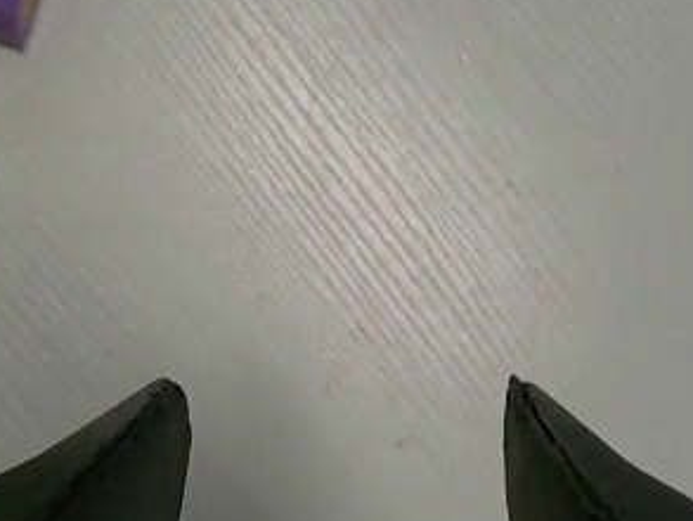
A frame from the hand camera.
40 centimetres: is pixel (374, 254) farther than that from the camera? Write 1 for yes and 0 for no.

0

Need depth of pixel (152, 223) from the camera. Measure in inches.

About 11.7 inches

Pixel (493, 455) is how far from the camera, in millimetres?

About 302 millimetres

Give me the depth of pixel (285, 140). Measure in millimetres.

About 302 millimetres

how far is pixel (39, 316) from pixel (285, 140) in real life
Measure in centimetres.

About 9.5 centimetres

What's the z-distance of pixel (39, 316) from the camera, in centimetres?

About 29.3 centimetres

